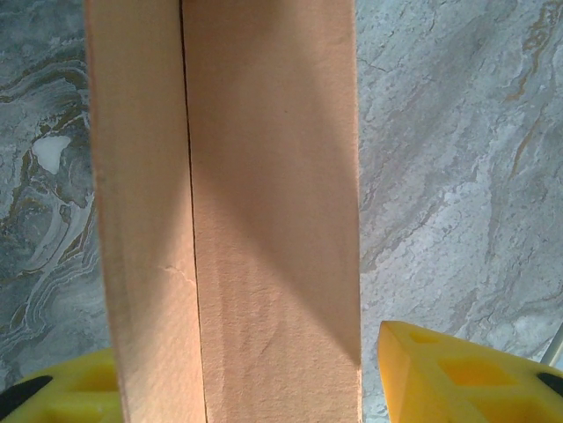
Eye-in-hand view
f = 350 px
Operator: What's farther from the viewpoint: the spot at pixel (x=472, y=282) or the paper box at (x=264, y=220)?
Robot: The spot at pixel (x=472, y=282)
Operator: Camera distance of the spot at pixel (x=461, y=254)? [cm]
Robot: 18.5 centimetres
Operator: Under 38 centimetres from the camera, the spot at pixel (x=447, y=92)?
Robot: Yes
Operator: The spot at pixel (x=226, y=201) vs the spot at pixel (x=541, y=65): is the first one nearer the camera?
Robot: Yes
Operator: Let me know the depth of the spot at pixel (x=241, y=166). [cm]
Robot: 7.6 centimetres
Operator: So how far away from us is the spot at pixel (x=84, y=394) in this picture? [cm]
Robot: 5.8 centimetres
